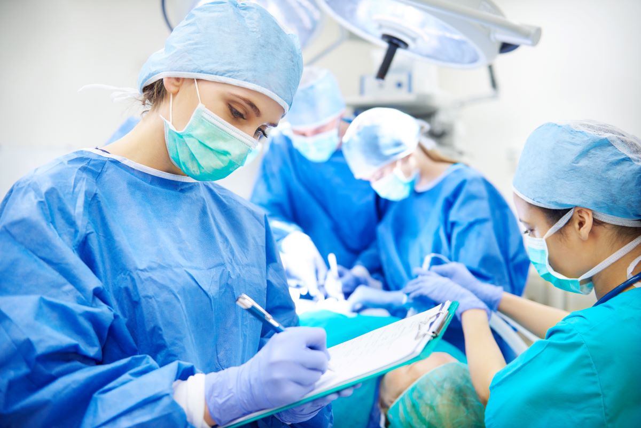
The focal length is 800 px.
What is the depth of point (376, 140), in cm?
181.9
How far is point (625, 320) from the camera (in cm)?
116.2
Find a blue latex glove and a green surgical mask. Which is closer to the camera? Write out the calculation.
Blue latex glove: pixel (442, 293), depth ≈ 153.3 cm
Green surgical mask: pixel (207, 144), depth ≈ 120.6 cm
Compare the depths: 120.6 < 153.3
Closer: green surgical mask
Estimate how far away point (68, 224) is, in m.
1.101
